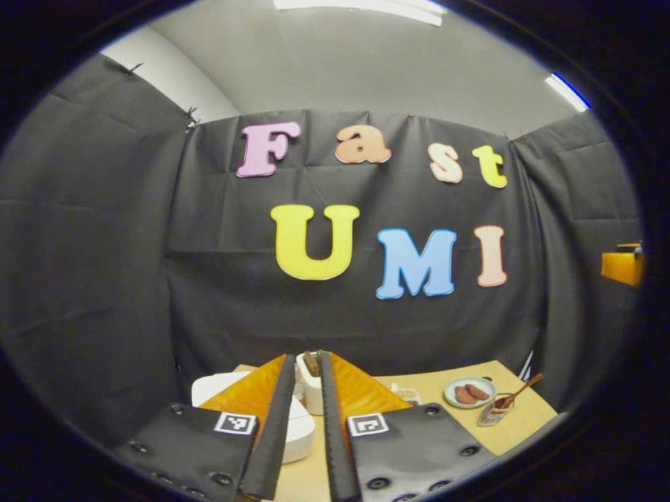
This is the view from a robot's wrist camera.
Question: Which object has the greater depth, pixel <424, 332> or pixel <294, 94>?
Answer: pixel <294, 94>

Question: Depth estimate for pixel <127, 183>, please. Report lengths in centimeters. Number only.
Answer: 58.1

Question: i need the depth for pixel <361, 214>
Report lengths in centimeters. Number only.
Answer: 91.1

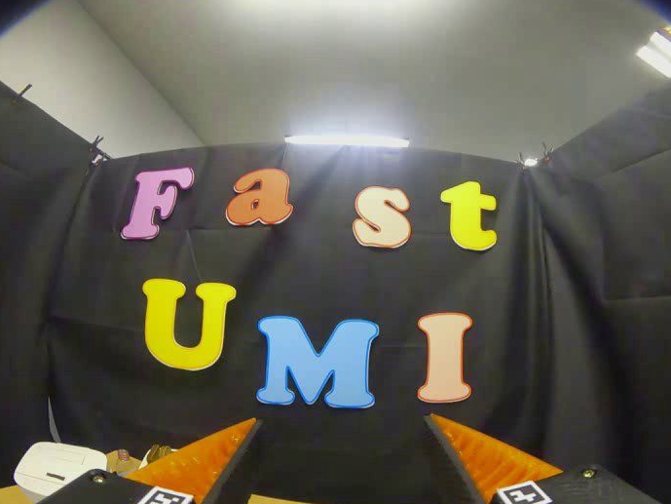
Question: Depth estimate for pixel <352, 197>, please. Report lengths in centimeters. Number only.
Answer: 103.8

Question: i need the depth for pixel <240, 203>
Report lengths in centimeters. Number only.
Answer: 100.3

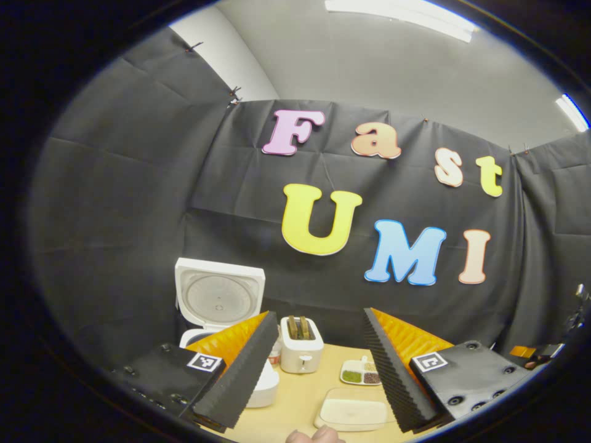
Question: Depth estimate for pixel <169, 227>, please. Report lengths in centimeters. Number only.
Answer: 86.8

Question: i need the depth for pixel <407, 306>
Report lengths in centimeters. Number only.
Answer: 75.5

